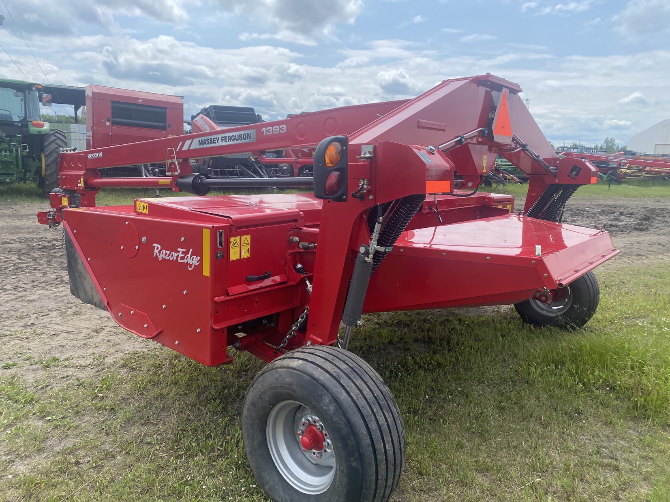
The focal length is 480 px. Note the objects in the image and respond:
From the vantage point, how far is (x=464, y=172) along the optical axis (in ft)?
9.10

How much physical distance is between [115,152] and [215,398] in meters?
2.58

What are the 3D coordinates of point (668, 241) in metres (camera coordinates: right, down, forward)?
(5.97, -0.17, 8.62)

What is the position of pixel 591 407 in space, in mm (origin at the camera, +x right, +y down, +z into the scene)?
(1493, 914, 2807)

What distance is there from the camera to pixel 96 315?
4.36 meters

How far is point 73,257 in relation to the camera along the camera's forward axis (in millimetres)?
3188

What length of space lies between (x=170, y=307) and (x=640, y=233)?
9803 millimetres

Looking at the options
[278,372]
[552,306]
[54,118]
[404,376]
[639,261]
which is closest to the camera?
[278,372]

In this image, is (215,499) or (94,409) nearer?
(215,499)

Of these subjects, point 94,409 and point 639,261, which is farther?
point 639,261

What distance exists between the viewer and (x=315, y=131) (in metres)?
2.92

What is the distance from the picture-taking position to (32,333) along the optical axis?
3867 mm

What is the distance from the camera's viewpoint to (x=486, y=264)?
229 cm

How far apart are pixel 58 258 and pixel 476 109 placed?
19.0ft

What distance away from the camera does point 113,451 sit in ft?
8.16

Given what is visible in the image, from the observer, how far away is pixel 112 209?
10.2 feet

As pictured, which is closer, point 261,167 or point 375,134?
point 375,134

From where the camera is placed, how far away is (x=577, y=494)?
2170mm

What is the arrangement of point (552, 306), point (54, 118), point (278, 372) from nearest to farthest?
point (278, 372) → point (552, 306) → point (54, 118)

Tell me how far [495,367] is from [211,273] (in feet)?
6.94

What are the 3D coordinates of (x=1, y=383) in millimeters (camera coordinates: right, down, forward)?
(-2127, 845, 3070)

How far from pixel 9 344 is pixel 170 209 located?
208 cm

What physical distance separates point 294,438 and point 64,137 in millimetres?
10643
